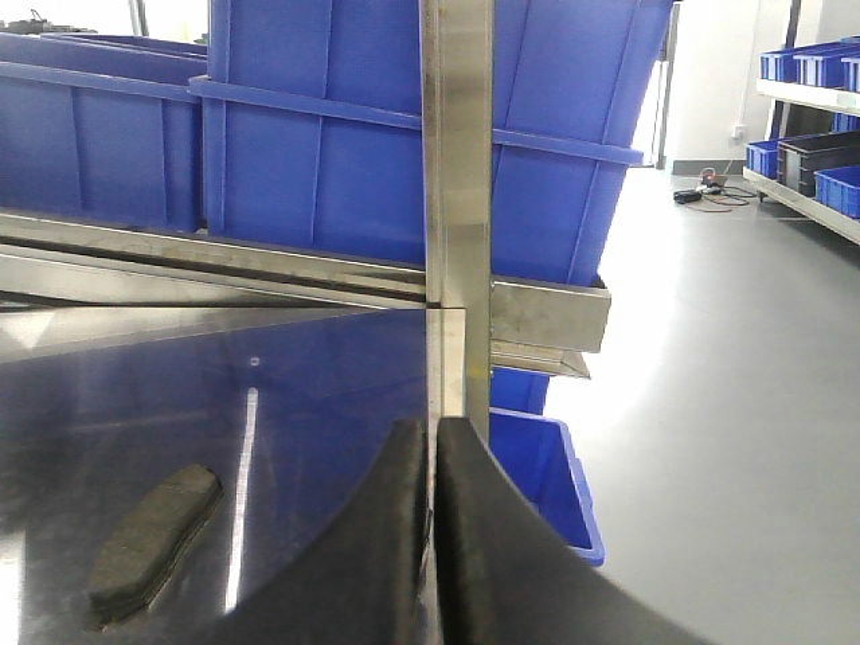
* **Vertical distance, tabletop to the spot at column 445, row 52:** 0.236 meters
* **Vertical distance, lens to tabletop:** 0.247 meters
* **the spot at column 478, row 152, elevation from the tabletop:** 0.152 meters
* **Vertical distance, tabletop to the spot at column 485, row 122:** 0.178 meters
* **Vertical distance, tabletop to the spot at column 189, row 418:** 0.000 meters
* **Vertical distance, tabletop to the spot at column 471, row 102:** 0.195 meters
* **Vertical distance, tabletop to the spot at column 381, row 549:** 0.190 meters
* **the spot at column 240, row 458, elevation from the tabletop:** 0.000 meters
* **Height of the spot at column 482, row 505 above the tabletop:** 0.189 meters
